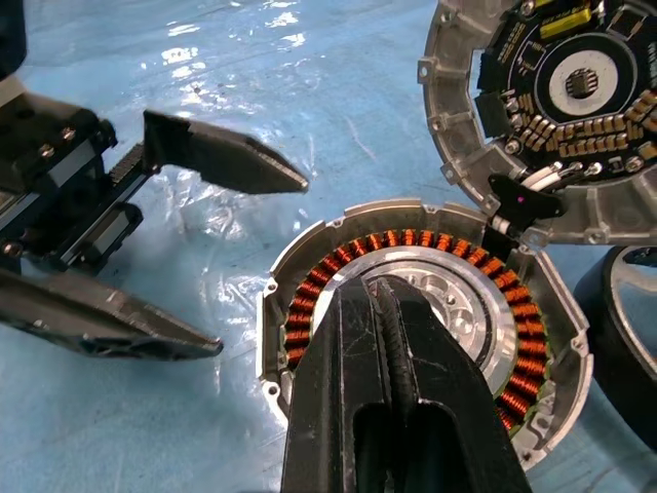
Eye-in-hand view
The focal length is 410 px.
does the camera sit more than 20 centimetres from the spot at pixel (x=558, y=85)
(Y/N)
N

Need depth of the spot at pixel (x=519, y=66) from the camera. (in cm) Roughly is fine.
approx. 11 centimetres

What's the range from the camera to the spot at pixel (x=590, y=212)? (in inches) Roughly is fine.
approx. 4 inches

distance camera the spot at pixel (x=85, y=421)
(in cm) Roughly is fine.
approx. 15 centimetres

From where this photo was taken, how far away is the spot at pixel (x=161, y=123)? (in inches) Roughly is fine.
approx. 7 inches

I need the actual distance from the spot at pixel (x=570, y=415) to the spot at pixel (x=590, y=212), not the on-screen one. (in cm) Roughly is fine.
approx. 5 centimetres

